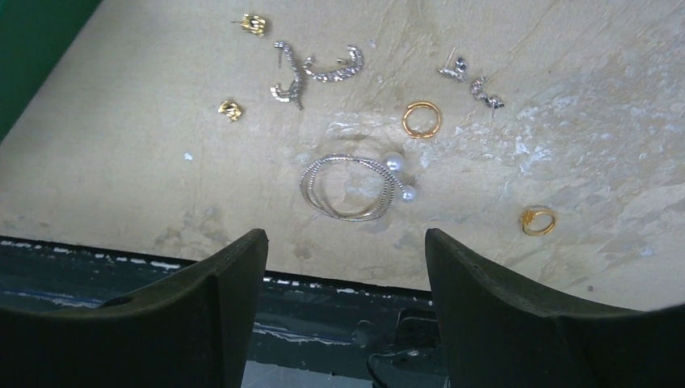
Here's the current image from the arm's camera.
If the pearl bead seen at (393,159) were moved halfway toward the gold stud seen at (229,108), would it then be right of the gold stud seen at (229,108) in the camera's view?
Yes.
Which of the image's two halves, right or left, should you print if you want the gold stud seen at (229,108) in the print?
Left.
